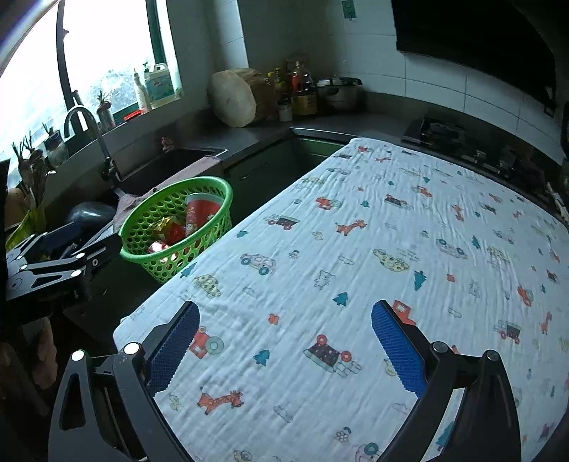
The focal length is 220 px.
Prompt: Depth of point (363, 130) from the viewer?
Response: I'd estimate 28.5 inches.

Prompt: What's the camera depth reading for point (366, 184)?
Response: Roughly 15.8 inches from the viewpoint.

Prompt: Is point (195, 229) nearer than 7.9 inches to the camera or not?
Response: No.

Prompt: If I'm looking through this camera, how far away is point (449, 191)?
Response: Roughly 14.2 inches.

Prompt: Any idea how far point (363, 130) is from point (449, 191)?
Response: Straight line: 19.2 inches.

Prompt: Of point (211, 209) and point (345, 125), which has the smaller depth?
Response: Point (211, 209) is closest.

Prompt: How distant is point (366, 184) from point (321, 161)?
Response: Just about 19.1 inches.

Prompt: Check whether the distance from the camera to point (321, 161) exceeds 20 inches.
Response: Yes.

